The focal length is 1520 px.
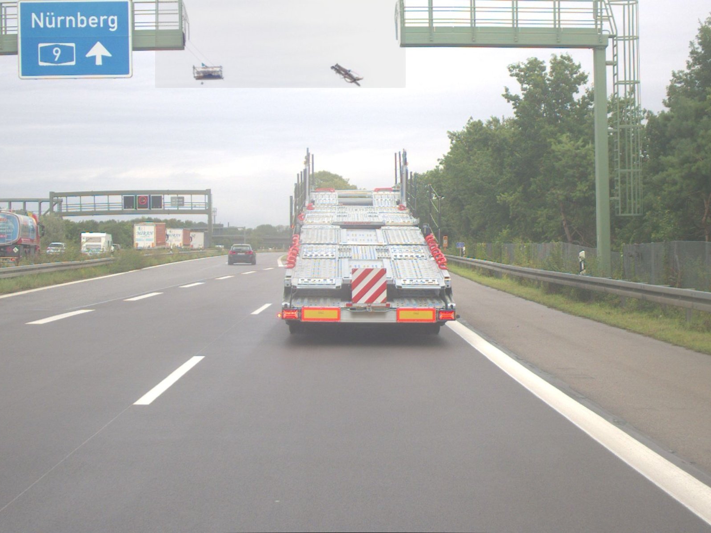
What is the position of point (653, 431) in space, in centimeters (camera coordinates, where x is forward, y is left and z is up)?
(1238, -242, -133)

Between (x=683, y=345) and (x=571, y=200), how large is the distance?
52.7 metres

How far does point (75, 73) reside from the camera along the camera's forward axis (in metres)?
43.9

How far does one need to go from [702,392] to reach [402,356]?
6421 mm

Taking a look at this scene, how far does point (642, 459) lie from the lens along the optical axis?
10.7m

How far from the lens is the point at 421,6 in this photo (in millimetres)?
44551

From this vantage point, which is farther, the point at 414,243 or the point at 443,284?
the point at 414,243

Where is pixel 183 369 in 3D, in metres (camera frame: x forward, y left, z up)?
(17.36, 1.96, -1.17)

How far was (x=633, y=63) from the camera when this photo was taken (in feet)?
147

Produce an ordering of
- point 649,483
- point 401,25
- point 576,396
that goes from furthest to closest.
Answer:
point 401,25
point 576,396
point 649,483

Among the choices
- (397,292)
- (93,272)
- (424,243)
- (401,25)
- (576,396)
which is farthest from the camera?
(93,272)

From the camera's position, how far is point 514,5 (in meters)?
44.6

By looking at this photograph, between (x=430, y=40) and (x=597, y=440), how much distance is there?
111 feet

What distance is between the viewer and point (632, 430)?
40.6 feet

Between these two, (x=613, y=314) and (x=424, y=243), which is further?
(x=613, y=314)

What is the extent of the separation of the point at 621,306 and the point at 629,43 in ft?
47.7

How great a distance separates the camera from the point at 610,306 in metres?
32.9

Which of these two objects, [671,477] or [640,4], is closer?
[671,477]

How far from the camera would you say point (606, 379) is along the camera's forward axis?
54.8 ft

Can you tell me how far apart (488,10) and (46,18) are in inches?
504

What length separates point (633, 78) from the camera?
44.8m

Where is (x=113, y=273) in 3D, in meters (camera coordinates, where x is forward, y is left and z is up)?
(64.23, 10.21, -0.29)

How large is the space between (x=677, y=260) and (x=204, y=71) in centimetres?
1596
